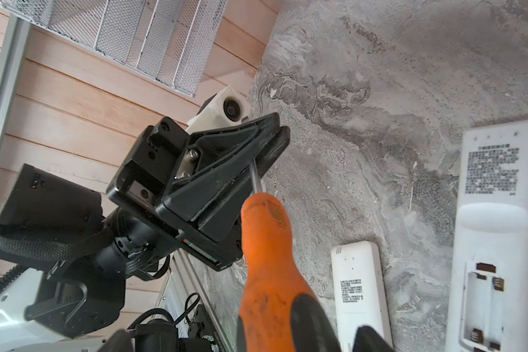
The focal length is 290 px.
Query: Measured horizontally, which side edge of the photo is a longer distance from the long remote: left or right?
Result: left
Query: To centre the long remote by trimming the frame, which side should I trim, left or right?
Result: left
